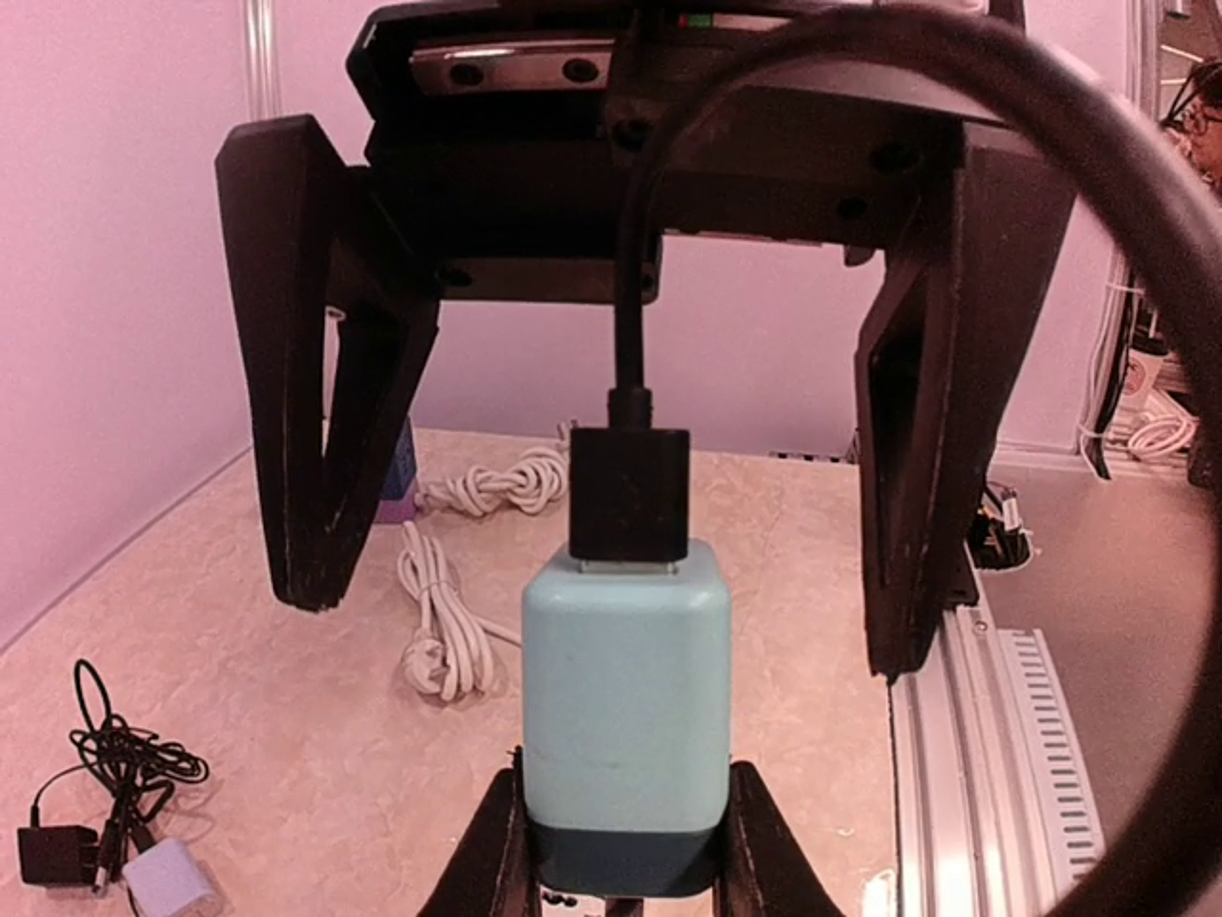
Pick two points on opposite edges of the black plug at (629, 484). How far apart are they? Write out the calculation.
True size ≈ 1.6 cm
Edges: (629, 426), (629, 560)
Apparent size = 560 − 426 = 134 px
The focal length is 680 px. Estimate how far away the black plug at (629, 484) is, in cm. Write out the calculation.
Distance = focal length × true size ÷ apparent size = 680 × 1.6 ÷ 134 = 8.1 cm
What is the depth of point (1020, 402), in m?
0.674
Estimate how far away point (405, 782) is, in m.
0.352
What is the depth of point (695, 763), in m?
0.073
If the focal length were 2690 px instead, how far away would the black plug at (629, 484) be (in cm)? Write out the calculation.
Distance = focal length × true size ÷ apparent size = 2690 × 1.6 ÷ 134 = 32.1 cm
